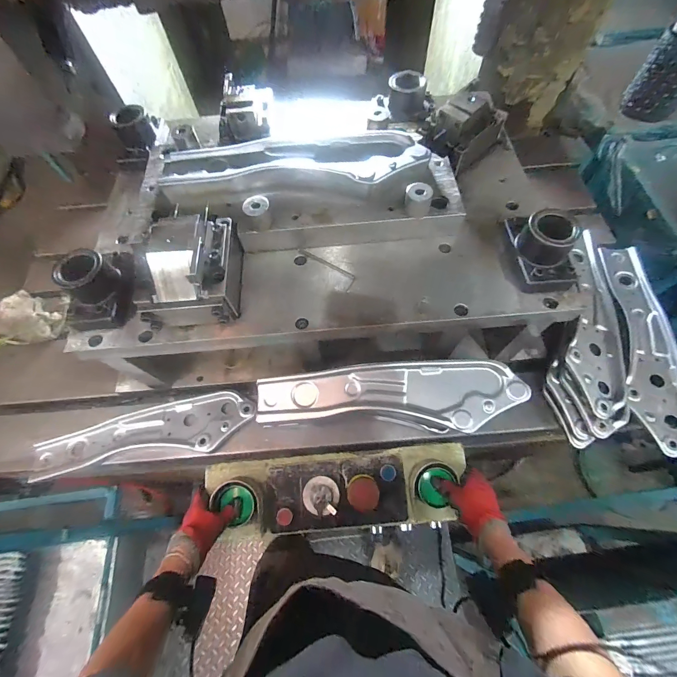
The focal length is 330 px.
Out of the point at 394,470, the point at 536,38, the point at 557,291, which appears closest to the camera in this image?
the point at 557,291

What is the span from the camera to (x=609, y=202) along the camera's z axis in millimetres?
1695

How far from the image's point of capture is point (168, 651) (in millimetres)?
430

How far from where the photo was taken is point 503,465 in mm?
1612

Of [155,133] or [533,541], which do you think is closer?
[155,133]

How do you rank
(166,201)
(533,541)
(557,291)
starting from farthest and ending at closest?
(533,541) → (166,201) → (557,291)

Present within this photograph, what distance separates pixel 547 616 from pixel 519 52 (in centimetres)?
109.6

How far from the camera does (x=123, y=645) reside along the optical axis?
37.4cm

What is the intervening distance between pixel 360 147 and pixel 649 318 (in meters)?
0.67

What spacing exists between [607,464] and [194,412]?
5.977ft

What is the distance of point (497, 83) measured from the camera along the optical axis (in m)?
0.84

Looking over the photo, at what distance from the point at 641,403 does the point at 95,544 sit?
1.41 metres

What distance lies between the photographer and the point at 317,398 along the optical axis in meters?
0.57

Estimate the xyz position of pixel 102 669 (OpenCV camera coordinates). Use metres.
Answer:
(-0.252, 0.354, 0.356)

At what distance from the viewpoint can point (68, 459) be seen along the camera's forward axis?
65.7 cm

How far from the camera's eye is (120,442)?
25.80 inches

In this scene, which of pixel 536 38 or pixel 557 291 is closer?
pixel 557 291

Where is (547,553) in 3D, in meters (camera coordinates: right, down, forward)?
(0.812, 0.834, 1.295)

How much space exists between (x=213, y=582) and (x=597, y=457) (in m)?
1.79

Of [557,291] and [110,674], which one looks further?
[557,291]

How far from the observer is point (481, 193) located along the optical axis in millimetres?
619

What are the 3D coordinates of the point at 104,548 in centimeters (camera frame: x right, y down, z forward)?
(-67.7, 60.6, 96.3)

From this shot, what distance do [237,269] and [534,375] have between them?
60.5 cm
